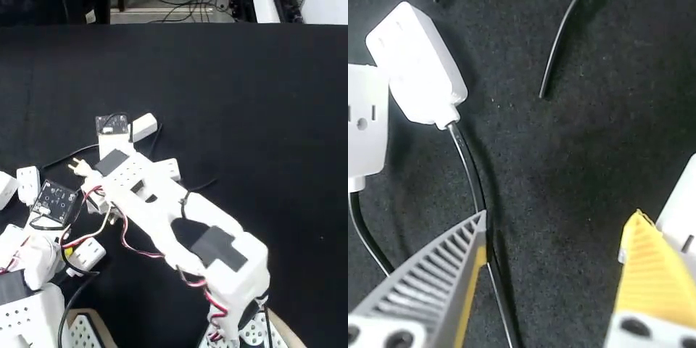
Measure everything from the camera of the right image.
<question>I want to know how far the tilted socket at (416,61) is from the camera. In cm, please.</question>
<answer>14.5 centimetres</answer>
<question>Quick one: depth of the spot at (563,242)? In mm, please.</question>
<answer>148 millimetres</answer>
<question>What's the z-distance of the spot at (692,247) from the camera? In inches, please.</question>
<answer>4.4 inches</answer>
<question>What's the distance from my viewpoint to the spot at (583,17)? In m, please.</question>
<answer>0.136 metres</answer>
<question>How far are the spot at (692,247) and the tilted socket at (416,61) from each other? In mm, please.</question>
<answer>131 millimetres</answer>
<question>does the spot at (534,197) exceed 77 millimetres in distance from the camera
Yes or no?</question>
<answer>Yes</answer>
